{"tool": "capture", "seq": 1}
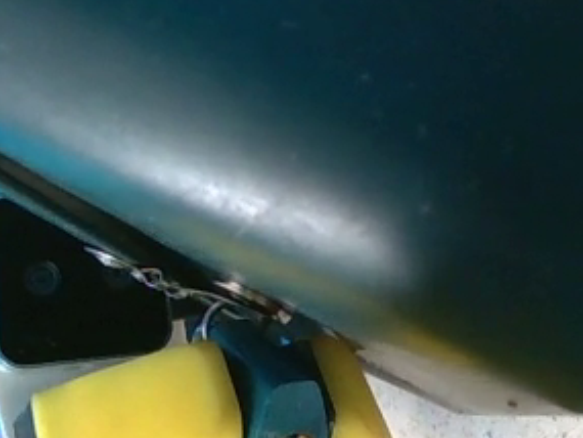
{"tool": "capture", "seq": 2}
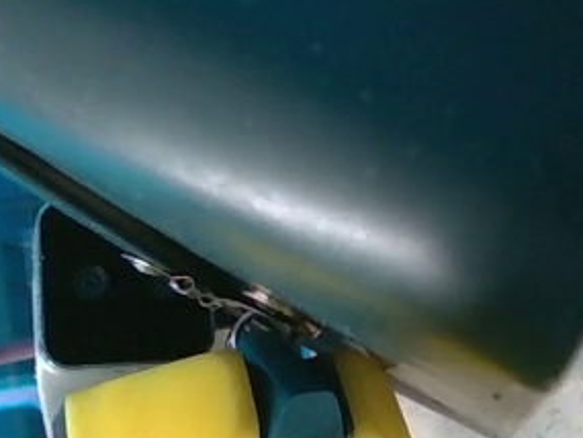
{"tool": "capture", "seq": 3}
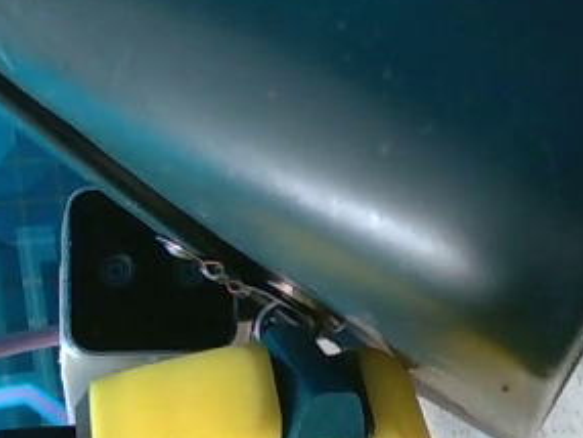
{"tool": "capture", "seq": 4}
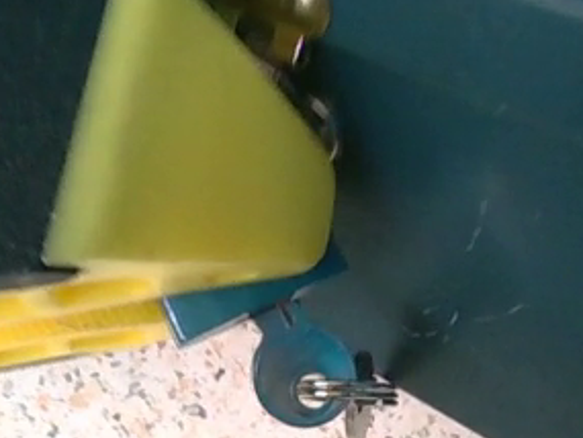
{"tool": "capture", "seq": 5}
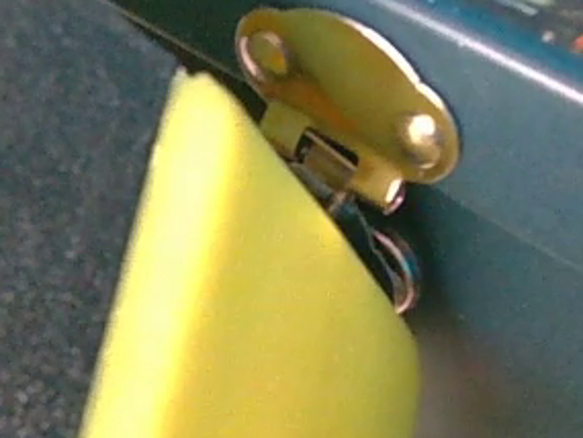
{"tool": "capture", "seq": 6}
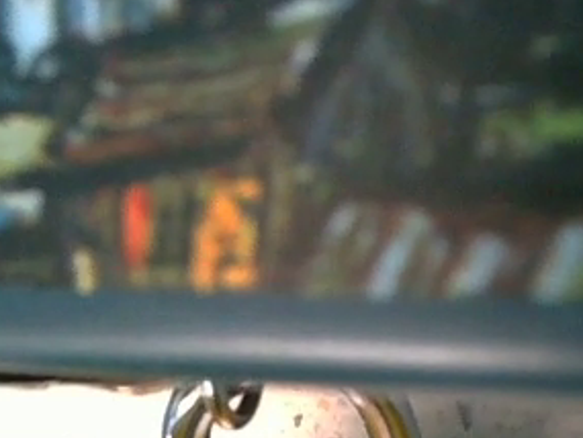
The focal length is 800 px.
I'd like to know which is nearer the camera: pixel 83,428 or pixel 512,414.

pixel 512,414

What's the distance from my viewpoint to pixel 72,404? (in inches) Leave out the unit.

4.9

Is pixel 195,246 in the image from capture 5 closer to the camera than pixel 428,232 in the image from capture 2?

yes

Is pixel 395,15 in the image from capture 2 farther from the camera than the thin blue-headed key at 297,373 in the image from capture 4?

no

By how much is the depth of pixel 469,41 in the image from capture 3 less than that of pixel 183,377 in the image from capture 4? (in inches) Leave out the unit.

6.3

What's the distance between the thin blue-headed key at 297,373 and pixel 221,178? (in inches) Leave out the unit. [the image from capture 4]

1.2

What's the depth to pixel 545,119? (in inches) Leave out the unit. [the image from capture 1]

2.5

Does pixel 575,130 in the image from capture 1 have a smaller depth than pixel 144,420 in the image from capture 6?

yes

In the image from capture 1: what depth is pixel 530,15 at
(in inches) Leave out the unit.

2.5

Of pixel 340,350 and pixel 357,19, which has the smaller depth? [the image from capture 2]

pixel 357,19

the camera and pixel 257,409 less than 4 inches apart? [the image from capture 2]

no

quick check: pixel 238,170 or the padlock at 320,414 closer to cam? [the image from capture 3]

pixel 238,170

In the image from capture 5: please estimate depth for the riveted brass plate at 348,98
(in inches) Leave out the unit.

2.8

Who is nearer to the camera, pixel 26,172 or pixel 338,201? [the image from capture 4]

pixel 26,172

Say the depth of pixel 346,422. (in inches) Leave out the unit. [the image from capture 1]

4.7

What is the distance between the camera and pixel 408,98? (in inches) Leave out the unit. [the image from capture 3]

2.7

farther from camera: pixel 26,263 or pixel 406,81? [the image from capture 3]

pixel 26,263

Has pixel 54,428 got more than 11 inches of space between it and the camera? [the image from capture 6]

no

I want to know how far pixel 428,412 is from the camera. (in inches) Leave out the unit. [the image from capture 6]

3.8

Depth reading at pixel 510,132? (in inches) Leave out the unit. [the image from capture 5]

2.6

